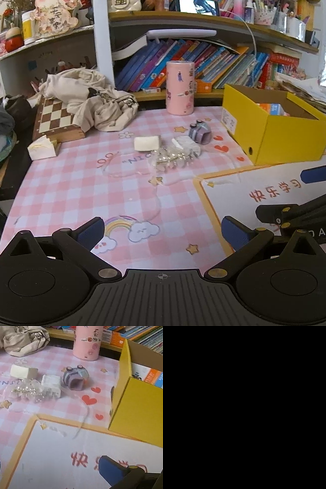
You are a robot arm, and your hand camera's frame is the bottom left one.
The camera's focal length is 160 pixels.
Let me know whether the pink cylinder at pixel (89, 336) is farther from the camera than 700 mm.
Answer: no
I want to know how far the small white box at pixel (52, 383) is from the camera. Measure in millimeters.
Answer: Depth: 345 mm.
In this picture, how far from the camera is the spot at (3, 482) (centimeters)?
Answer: Its depth is about 19.8 cm.
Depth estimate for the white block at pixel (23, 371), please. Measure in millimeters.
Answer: 350 mm.
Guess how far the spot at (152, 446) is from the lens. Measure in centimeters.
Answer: The camera is 30.3 cm from the spot at (152, 446).
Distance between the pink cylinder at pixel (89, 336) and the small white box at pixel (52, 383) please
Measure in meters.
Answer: 0.216 m or so.
